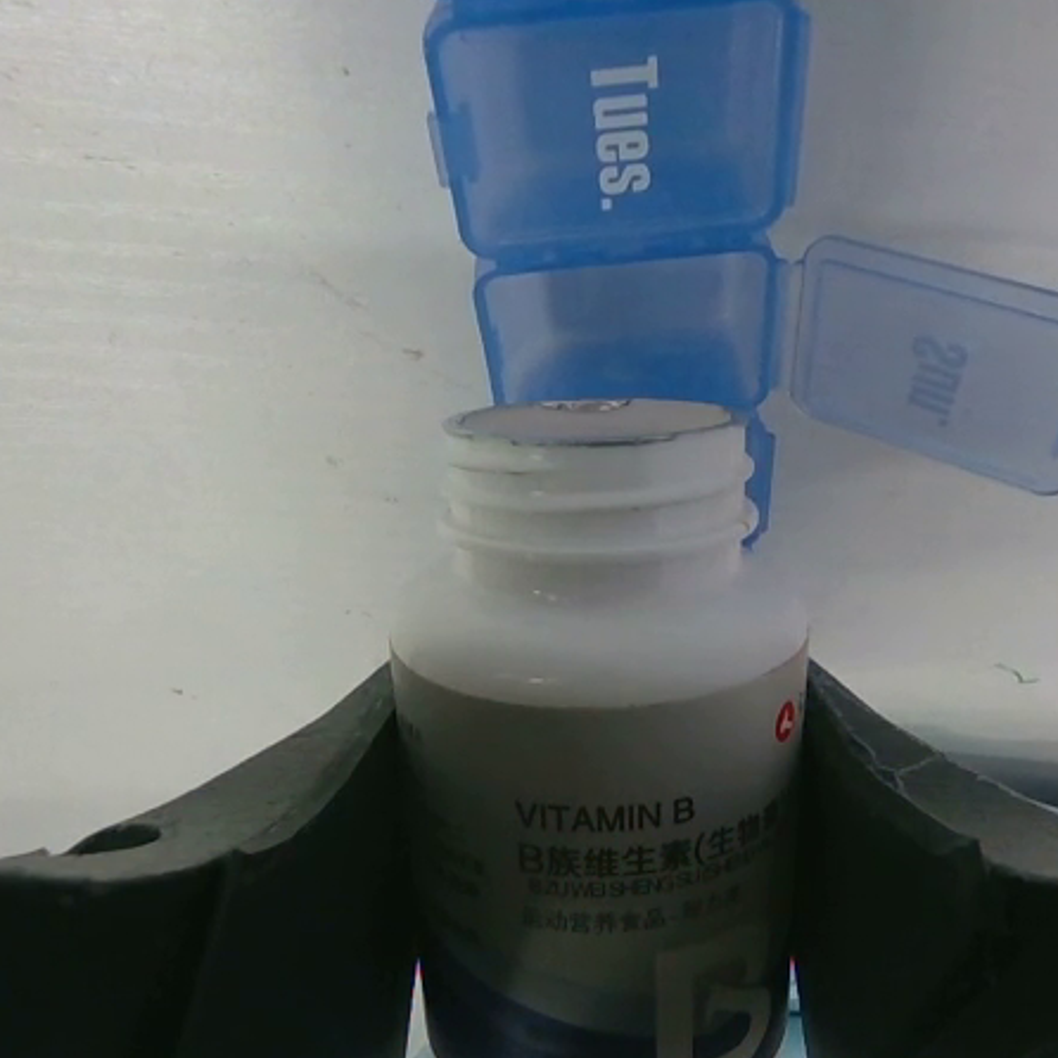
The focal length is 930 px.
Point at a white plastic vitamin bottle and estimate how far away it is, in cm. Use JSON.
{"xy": [601, 660], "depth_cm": 9.5}
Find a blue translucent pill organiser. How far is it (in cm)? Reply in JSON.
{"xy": [615, 124], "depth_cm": 9.8}
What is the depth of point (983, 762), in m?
0.264
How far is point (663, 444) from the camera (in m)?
0.095
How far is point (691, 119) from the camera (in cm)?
9.8
